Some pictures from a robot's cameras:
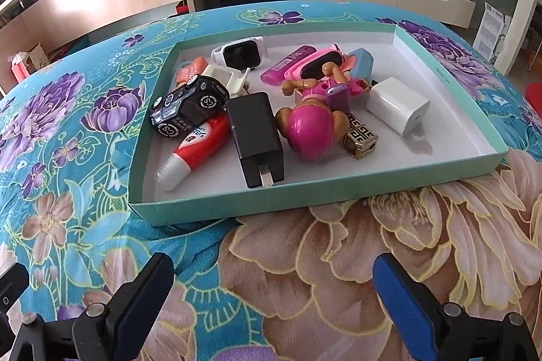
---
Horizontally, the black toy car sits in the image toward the left.
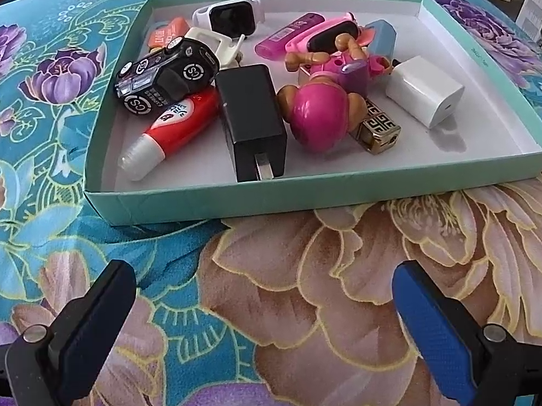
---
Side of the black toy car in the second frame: left.
